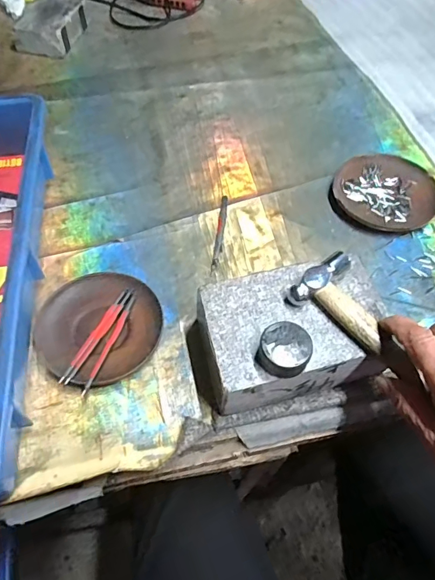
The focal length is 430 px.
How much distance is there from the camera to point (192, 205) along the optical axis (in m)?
0.496

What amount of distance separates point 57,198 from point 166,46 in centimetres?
34.8

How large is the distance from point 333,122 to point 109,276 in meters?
0.376

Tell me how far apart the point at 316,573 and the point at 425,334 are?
674mm

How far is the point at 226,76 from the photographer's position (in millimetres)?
635

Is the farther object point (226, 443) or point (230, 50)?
point (230, 50)

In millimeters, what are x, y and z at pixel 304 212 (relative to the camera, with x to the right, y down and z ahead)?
(98, -88, 494)

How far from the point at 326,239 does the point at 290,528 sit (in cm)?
60.0

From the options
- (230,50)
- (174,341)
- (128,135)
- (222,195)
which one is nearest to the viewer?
(174,341)

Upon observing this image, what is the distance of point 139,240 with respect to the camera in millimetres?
470

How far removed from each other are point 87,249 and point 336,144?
34.5cm

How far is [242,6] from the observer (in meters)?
0.752

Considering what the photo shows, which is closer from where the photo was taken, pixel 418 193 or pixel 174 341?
pixel 174 341

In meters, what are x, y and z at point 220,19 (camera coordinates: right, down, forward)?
(0.004, -0.458, 0.721)

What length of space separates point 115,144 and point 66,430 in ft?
1.203

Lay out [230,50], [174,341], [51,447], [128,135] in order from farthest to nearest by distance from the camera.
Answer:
[230,50] > [128,135] > [174,341] > [51,447]

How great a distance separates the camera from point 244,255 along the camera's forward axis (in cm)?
45.8

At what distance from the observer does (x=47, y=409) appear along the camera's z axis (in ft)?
1.212

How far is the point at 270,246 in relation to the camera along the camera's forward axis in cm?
46.2

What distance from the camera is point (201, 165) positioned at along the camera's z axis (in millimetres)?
534

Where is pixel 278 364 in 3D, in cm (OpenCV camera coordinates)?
(4.3, 5.4, 31.3)

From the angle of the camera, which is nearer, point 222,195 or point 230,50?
point 222,195

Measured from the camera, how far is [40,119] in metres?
0.457
